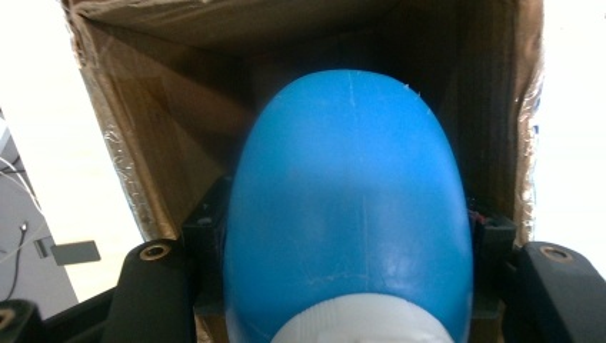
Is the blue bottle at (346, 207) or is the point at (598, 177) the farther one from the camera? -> The point at (598, 177).
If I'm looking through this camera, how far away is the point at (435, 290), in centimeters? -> Approx. 6.3 cm.
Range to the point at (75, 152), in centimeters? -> Approx. 27.2 cm.
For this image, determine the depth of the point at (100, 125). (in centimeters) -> Approx. 7.6 cm.
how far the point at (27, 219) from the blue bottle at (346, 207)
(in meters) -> Approx. 1.400 m.
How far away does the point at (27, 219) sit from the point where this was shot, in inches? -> Approx. 42.1 in.
